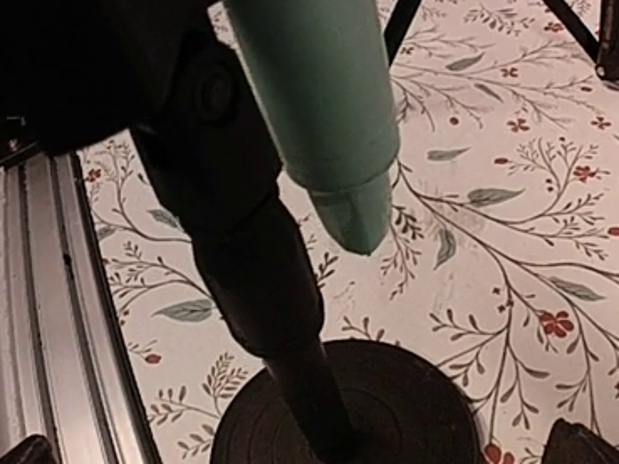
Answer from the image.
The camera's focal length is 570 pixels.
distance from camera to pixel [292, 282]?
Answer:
Somewhere near 12.5 centimeters.
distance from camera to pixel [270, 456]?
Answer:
Somewhere near 21.4 centimeters.
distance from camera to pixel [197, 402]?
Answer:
Somewhere near 25.6 centimeters.
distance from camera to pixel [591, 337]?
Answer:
Somewhere near 23.3 centimeters.
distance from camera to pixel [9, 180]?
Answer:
Somewhere near 42.3 centimeters.
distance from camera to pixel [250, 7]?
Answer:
Somewhere near 10.5 centimeters.
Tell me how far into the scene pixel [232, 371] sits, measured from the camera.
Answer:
Depth: 26.5 centimeters.
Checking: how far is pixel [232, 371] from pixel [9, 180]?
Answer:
They're about 28.2 centimeters apart.
